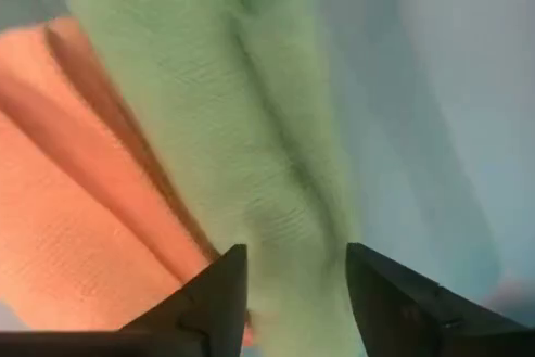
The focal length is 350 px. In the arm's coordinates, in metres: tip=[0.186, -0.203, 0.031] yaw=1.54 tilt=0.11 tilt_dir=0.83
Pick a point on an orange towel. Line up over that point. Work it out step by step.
Orange towel: at (34, 205)
Going straight down, the gripper lands at: (288, 225)
Error right in the image ≈ -0.080 m
Error up in the image ≈ 0.016 m
Image right, in the arm's axes = (cos(yaw), sin(yaw)) = (cos(1.54), sin(1.54)) = (0.031, 1.000)
Image up, in the arm's axes = (-sin(yaw), cos(yaw)) = (-1.000, 0.031)
Move = error right × image right + error up × image up = -0.080 × (0.031, 1.000) + 0.016 × (-1.000, 0.031) = (-0.018, -0.080) m
Target = tip + move = (0.186, -0.203) + (-0.018, -0.080) = (0.168, -0.283) m
Distance to move = √((-0.018)² + (-0.080)²) = 0.082 m
Lined up to begin with (within 0.02 m)? 0.082 ≥ 0.02, so no
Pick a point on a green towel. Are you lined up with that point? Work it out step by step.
Green towel: at (239, 162)
Going straight down, the gripper lands at: (288, 225)
Error right in the image ≈ -0.017 m
Error up in the image ≈ 0.023 m
Image right, in the arm's axes = (cos(yaw), sin(yaw)) = (cos(1.54), sin(1.54)) = (0.031, 1.000)
Image up, in the arm's axes = (-sin(yaw), cos(yaw)) = (-1.000, 0.031)
Move = error right × image right + error up × image up = -0.017 × (0.031, 1.000) + 0.023 × (-1.000, 0.031) = (-0.024, -0.016) m
Target = tip + move = (0.186, -0.203) + (-0.024, -0.016) = (0.162, -0.219) m
Distance to move = √((-0.024)² + (-0.016)²) = 0.029 m
Lined up (within 0.02 m)? 0.029 ≥ 0.02, so no
